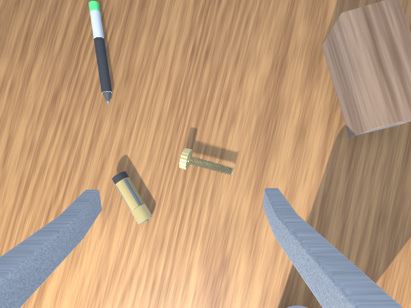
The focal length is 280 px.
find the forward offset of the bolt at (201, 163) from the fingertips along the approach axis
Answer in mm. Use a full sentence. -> Depth-wise, along the approach, the bolt at (201, 163) lies in front of the fingers by 120 millimetres.
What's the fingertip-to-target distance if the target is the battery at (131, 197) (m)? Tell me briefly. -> The battery at (131, 197) lies roughly 0.141 metres from the fingertips.
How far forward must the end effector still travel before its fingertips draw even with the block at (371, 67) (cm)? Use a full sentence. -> Ignoring sideways offset, the block at (371, 67) is ahead of the fingertips along the tool axis by 9.4 centimetres.
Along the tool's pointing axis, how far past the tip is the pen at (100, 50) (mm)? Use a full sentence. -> Measured along the approach axis, the fingertips are short of the pen at (100, 50) by 182 millimetres.
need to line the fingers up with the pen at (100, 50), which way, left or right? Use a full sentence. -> Aligning the TCP with the pen at (100, 50) requires a shift to the left.
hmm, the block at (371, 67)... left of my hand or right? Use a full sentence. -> To bring the tool in line with the block at (371, 67), nudge it right.
